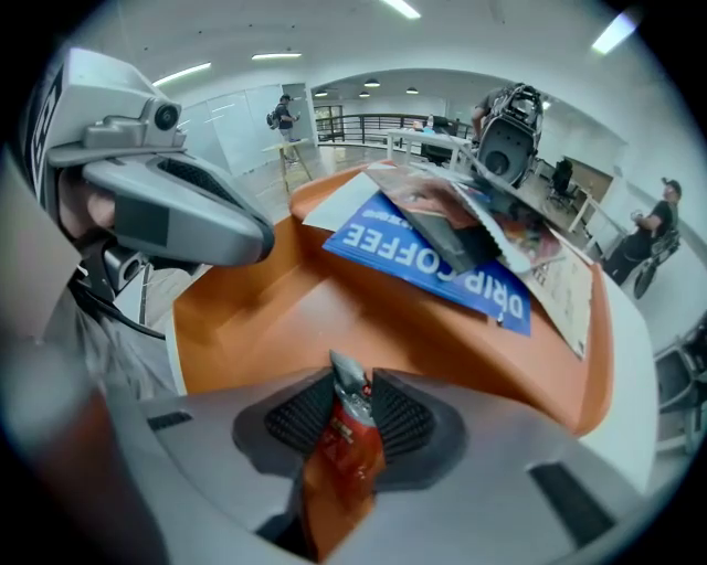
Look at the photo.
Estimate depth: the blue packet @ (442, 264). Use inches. 2.5 in
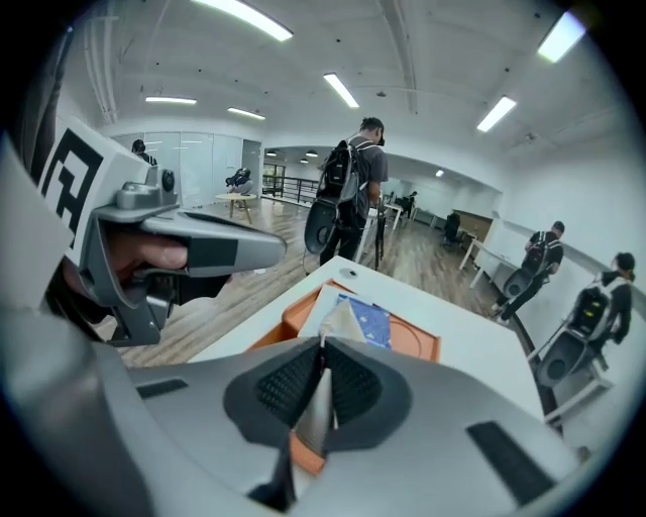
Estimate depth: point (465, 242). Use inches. 149.0 in
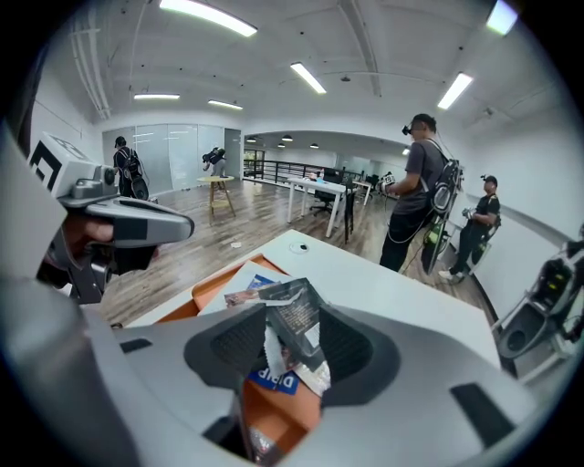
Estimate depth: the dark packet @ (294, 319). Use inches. 5.1 in
